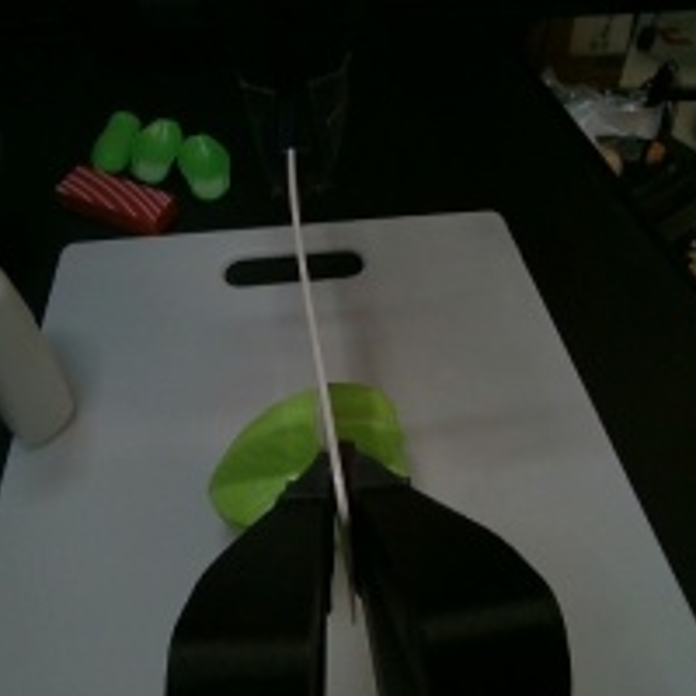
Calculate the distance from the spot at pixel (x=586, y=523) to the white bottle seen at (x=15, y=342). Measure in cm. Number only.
22.8
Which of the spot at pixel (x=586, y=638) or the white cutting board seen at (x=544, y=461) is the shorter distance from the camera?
spot at pixel (x=586, y=638)
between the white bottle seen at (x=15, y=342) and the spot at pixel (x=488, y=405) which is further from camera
spot at pixel (x=488, y=405)
